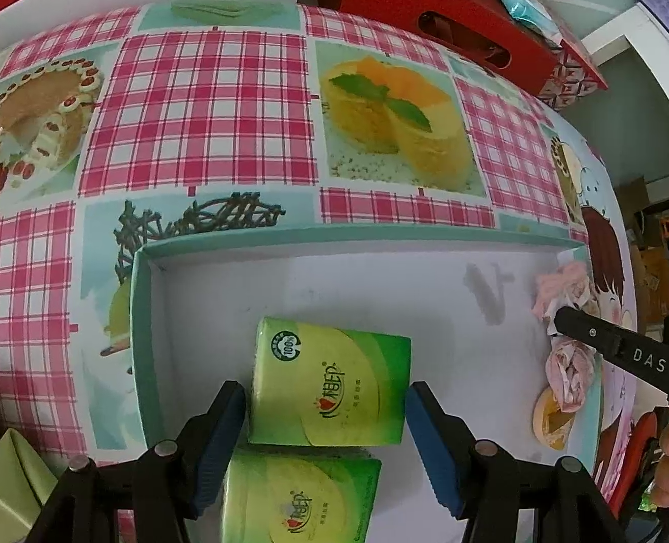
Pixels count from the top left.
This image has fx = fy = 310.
Work out which of point (244, 93) and point (95, 364) is closer to the camera.
Point (95, 364), it seems.
Give the depth of point (504, 232) relative to the camera. I need it in mm. A rough figure will do.
That's 165 millimetres.
How much more distant than point (121, 260) is point (415, 141)? I need it in mm. A rough figure will do.
Approximately 67 millimetres.
Is point (206, 134) at a shallower depth than point (499, 340)? Write 1 for yes and 0 for no.
1
In the actual world, point (121, 260) is how far from point (504, 232)? I need it in mm. A rough figure will do.
Straight line: 201 millimetres.
how far away is point (415, 141) from point (499, 340)
I need it in mm. A rough figure will do.
I'd say 135 millimetres.
